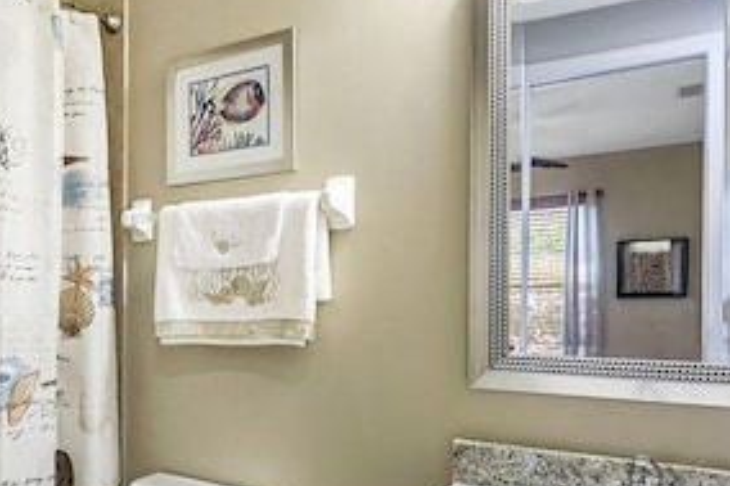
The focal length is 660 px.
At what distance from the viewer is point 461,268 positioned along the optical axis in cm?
149

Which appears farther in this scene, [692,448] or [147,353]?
[147,353]

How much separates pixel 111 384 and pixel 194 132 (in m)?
0.72

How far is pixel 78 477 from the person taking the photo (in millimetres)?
1624

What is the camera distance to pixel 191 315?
5.39ft

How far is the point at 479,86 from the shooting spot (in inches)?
58.8

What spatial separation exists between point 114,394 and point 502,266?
1.05 metres

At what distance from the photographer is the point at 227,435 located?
1.65 meters

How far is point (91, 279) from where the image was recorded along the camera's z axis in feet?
5.48

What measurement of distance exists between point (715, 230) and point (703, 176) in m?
0.10

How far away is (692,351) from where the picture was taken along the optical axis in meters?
1.35

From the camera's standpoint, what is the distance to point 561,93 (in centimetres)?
148

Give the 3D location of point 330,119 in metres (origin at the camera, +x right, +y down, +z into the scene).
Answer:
(-0.10, -0.28, 1.62)

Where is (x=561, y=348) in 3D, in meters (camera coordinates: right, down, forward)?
(0.36, 0.22, 1.43)

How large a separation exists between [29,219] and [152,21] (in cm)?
67

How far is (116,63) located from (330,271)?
34.8 inches

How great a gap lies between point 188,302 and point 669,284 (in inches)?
40.1

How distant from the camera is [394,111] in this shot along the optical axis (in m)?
1.57

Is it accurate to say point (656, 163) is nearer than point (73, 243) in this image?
Yes

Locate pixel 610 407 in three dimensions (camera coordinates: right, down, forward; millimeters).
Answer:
(438, 319, 1382)

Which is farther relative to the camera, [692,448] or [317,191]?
[317,191]
